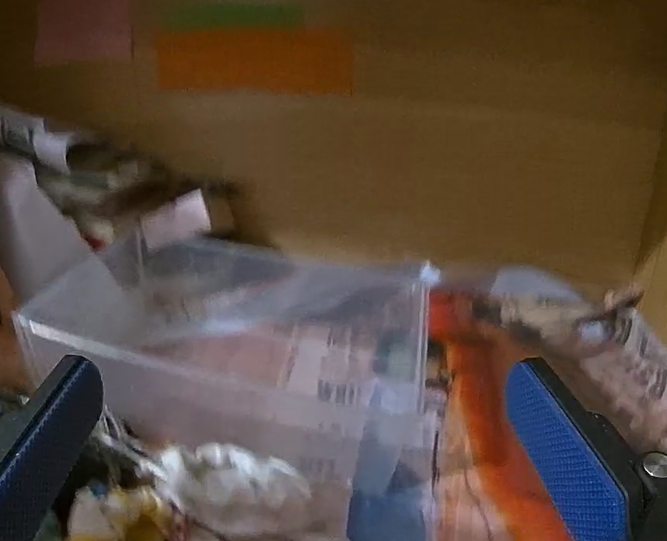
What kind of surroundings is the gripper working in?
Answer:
It's a cluttered spot with printed paper lying around and a plain brown cardboard-like panel behind.
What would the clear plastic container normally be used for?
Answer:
It's normally used for holding or storing small items.
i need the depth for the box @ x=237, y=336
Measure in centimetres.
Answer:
40.5 cm.
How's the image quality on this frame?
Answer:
It's dim and fairly blurry, so fine detail and print are hard to make out.
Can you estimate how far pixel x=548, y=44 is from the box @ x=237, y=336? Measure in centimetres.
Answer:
38.4 cm.
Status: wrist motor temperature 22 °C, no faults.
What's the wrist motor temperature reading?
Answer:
22 °C
